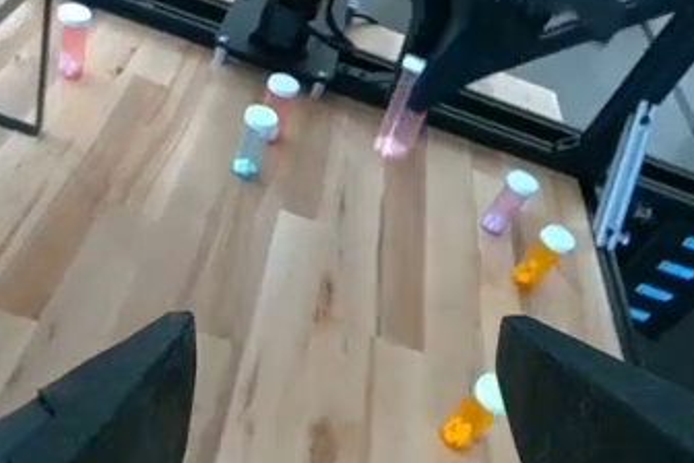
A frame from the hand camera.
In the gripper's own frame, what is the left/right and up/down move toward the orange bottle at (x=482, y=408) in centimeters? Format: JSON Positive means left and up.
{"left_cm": -10.4, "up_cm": -19.4}

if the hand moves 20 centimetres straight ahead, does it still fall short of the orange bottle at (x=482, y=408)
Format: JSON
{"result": true}

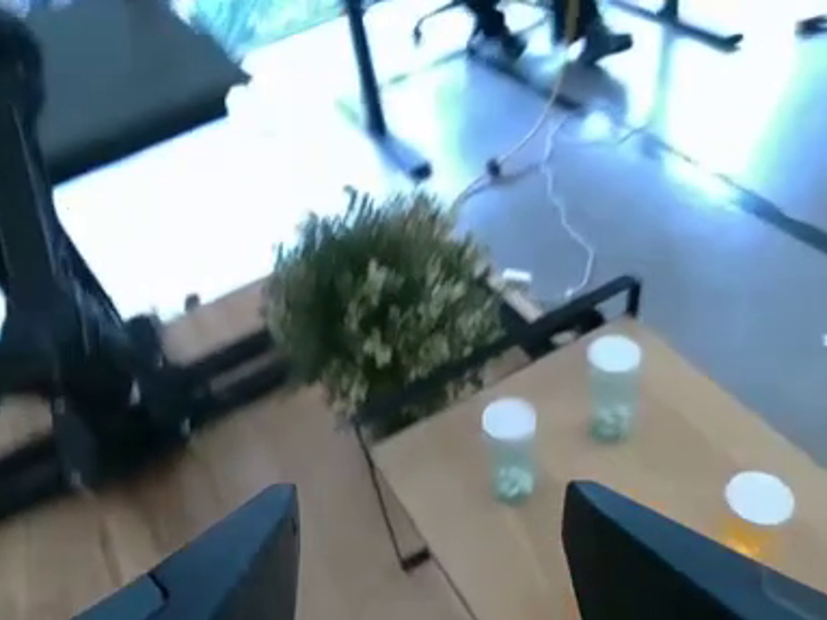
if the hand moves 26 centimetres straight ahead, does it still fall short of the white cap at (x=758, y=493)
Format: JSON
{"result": false}

